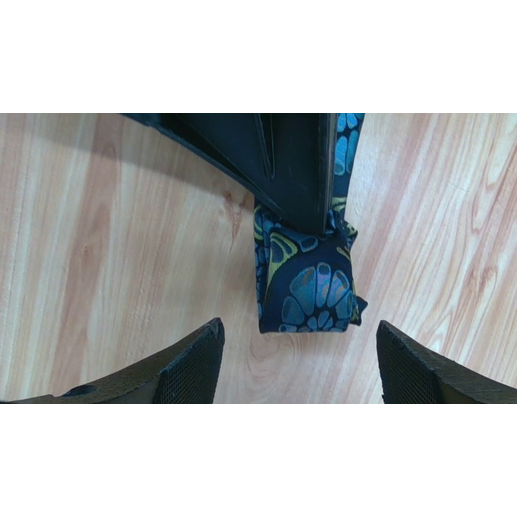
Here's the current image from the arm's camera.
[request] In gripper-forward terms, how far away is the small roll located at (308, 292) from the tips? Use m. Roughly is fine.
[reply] Around 0.01 m to go.
